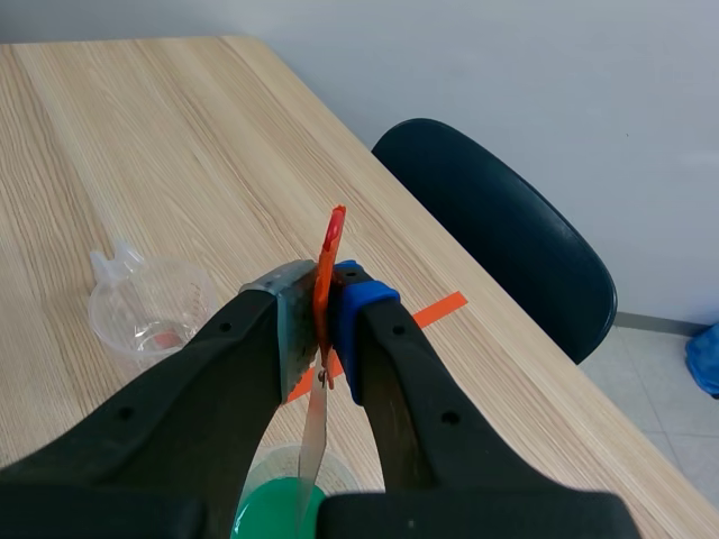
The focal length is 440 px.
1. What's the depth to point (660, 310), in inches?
62.8 inches
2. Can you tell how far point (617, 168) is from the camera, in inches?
43.2 inches
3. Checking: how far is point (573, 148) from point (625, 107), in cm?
13.4 centimeters
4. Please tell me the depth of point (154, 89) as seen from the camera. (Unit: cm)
65.9 centimeters
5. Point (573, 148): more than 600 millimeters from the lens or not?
Yes
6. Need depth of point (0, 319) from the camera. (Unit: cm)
39.1 centimeters
